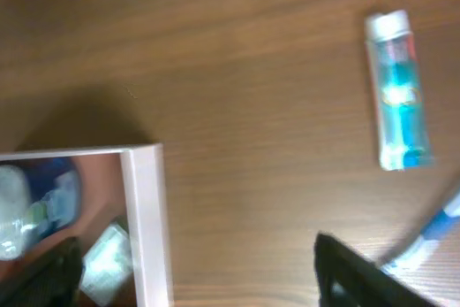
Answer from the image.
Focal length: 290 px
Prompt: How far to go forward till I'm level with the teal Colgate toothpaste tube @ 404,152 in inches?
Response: 7.0 inches

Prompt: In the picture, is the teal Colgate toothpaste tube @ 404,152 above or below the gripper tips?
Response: above

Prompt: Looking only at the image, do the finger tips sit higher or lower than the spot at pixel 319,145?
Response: lower

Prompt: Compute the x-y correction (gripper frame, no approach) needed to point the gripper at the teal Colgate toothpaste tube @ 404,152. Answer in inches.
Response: 8.1 inches right, 1.9 inches down

